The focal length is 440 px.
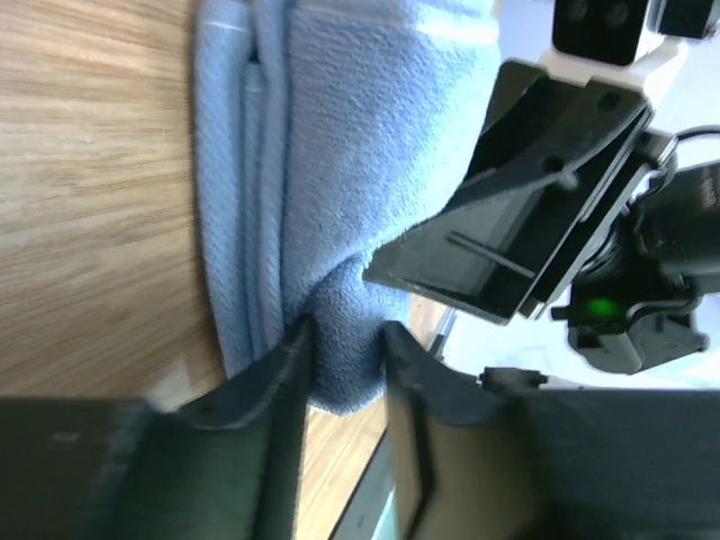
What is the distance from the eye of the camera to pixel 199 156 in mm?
112

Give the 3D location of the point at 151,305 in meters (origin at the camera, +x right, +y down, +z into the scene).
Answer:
(-0.051, 0.008, 0.108)

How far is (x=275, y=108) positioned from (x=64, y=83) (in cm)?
4.8

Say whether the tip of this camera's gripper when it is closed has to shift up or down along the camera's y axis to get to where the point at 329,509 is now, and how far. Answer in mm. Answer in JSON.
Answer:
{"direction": "down", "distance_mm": 138}

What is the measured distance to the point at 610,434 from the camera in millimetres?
33

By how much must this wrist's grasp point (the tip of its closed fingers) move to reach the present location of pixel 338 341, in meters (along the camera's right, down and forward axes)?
(-0.004, 0.003, -0.013)

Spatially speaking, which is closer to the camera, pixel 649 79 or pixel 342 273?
pixel 342 273

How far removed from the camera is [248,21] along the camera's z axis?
0.357ft

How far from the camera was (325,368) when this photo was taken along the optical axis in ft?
0.46

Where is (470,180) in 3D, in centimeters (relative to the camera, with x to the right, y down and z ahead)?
(3.9, -3.3, 15.7)

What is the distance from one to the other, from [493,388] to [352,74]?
47.7cm

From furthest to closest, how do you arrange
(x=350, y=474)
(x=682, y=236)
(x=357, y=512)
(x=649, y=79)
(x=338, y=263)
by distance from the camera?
(x=357, y=512)
(x=350, y=474)
(x=682, y=236)
(x=649, y=79)
(x=338, y=263)

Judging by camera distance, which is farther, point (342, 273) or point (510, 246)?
point (510, 246)

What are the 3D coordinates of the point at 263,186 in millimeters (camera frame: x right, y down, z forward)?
(-26, -23, 119)

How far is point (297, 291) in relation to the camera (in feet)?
0.43

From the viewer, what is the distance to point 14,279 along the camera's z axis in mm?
76

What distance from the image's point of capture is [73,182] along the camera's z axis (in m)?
0.08

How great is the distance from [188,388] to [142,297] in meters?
0.04

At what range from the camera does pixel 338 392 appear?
0.14 meters

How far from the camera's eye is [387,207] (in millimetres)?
122

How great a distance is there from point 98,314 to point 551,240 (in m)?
0.15

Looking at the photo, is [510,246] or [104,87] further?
[510,246]

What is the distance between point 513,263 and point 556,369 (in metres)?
0.71

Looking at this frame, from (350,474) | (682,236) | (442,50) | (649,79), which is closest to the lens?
(442,50)

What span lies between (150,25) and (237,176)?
0.127ft

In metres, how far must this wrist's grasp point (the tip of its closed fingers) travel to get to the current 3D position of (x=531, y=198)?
0.09

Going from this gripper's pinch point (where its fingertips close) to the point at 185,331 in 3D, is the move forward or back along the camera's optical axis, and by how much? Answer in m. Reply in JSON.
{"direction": "back", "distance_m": 0.028}
